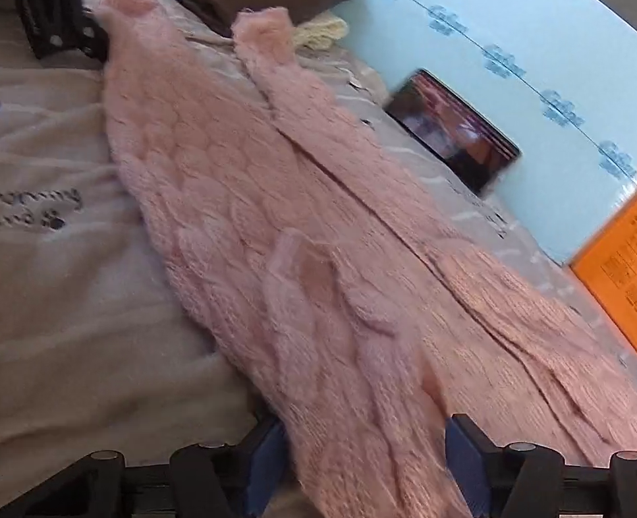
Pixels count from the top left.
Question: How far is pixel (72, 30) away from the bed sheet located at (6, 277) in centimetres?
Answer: 19.7 centimeters

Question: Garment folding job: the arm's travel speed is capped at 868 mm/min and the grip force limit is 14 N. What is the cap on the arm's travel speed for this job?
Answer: The arm's travel speed is capped at 868 mm/min.

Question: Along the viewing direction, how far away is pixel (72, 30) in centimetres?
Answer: 25.8 centimeters

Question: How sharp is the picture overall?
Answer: Slightly soft, but readable

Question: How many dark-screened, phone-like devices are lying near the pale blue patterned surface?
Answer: There is one.

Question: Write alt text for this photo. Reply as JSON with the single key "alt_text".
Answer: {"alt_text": "A pink cable-knit garment lies on a rumpled grey-beige sheet, with black and blue gripper parts at the bottom edge."}

